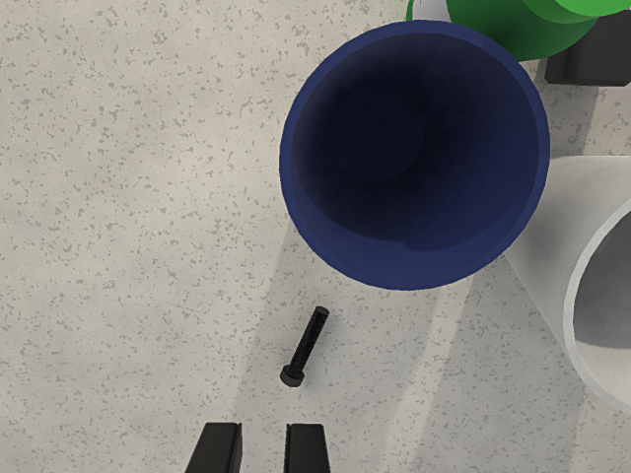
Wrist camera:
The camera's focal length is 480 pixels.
How would you describe where the charger at (595, 55) is, relative to the fingers, on all three gripper axes?
a. right 0.124m, down 0.093m and forward 0.104m
b. right 0.124m, up 0.093m and forward 0.104m
c. left 0.124m, up 0.093m and forward 0.104m
d. left 0.124m, down 0.093m and forward 0.104m
b

Ignoring left-right and up-down, how far ahead of the fingers along the gripper's pointing direction is the bolt at (304, 349)?
a. 0.118m
b. 0.188m
c. 0.299m
a

How far apart are the jaw tips and the cup at (563, 257)?
a. 0.057m
b. 0.105m
b

